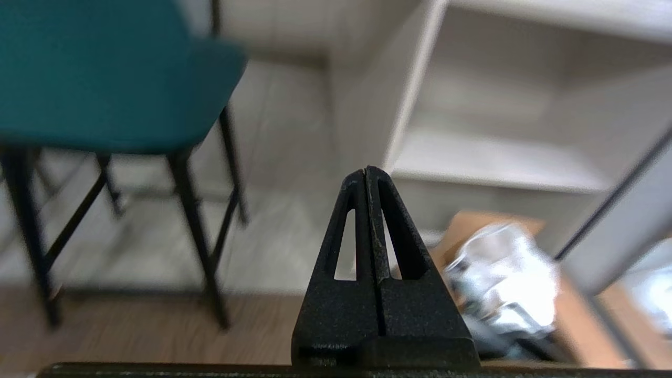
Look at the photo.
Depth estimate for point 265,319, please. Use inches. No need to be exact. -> About 36 inches from the camera.
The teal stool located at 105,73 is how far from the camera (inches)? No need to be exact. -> 16 inches or so.
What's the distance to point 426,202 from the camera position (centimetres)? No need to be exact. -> About 116 centimetres from the camera.
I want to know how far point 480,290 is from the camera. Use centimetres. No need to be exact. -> The depth is 79 centimetres.
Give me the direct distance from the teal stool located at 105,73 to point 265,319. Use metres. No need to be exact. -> About 0.70 metres, straight-line.
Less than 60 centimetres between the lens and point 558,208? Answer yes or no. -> no
